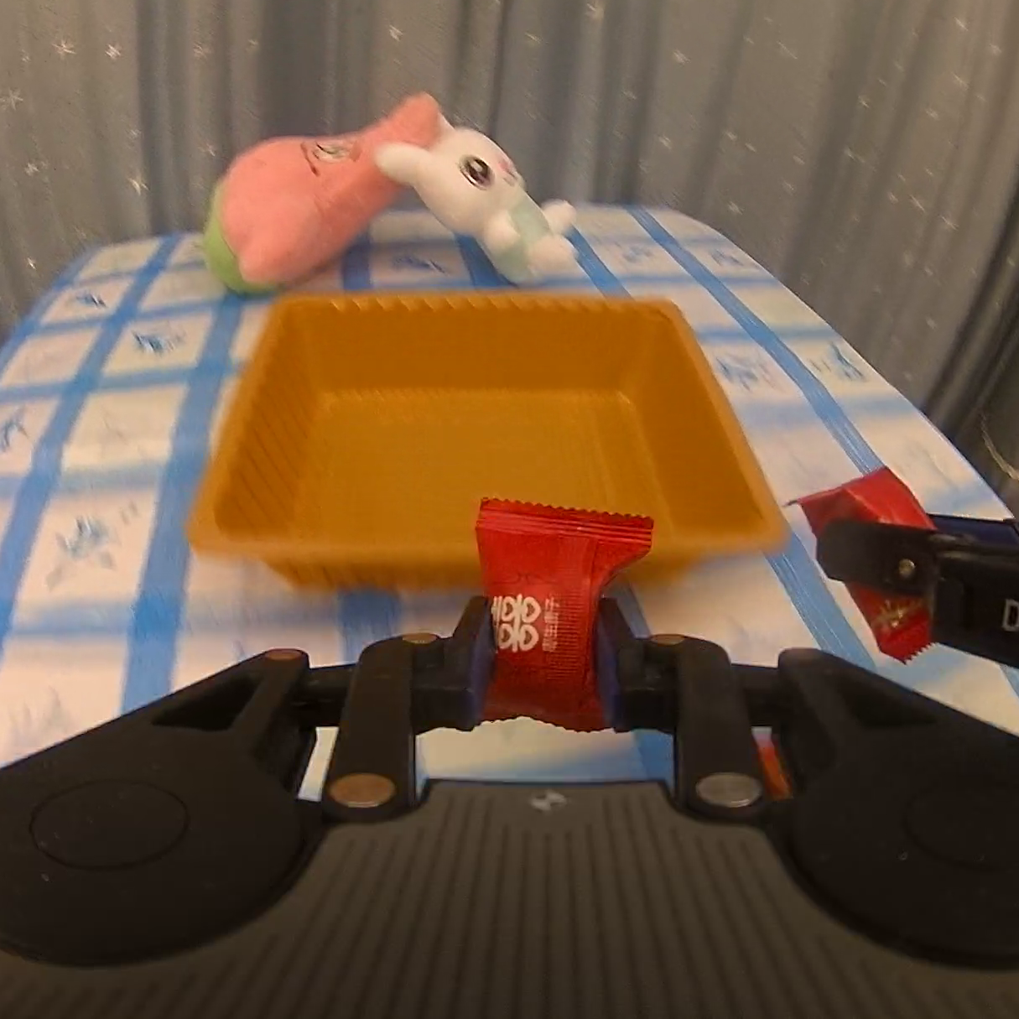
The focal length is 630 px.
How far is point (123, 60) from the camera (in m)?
0.49
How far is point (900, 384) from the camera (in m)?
1.17
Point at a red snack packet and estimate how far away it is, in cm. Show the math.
Location: (554, 600)
Endpoints: (541, 720), (566, 508)
Size in pixels = √((566 - 541)² + (720 - 508)²) = 213 px
Physical size ≈ 5.1 cm
Distance = focal length × physical size / size in pixels = 630 × 5.1 / 213 = 15.1 cm
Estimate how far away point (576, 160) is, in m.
0.73
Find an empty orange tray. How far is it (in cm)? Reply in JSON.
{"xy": [472, 431], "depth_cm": 40.2}
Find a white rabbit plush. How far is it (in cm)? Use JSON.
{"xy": [472, 179], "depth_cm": 47.9}
